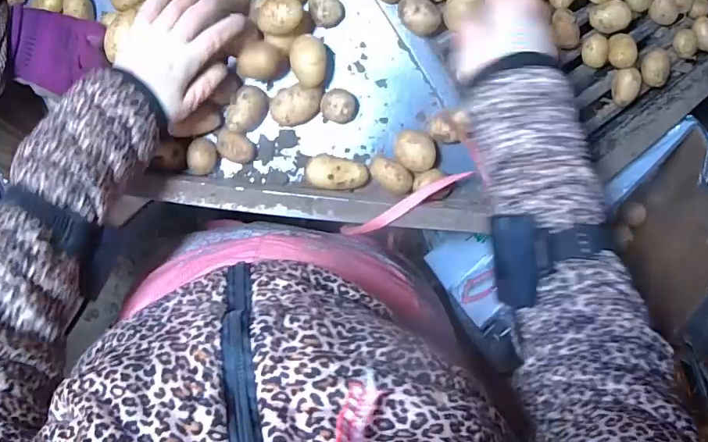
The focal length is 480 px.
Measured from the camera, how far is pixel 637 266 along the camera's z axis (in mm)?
716

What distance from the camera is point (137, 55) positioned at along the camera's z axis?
380 mm

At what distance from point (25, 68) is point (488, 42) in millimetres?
434

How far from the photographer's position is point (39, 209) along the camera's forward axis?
0.29 meters

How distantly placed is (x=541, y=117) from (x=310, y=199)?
0.24m

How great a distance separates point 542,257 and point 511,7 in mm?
203

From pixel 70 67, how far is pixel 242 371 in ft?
1.19

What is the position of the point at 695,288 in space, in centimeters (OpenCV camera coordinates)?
(49.5, 11.9, 57.7)

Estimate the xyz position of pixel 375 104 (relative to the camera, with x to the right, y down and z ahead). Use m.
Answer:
(0.022, -0.127, 0.515)

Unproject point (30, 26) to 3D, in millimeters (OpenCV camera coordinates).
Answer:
(-322, -167, 359)

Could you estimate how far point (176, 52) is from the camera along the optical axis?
0.38 meters

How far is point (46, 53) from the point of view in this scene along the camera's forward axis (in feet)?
1.24

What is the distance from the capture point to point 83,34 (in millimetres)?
405

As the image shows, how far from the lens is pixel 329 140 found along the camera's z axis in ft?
1.69

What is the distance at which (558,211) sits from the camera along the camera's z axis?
13.02 inches

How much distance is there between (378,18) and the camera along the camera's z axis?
1.617ft
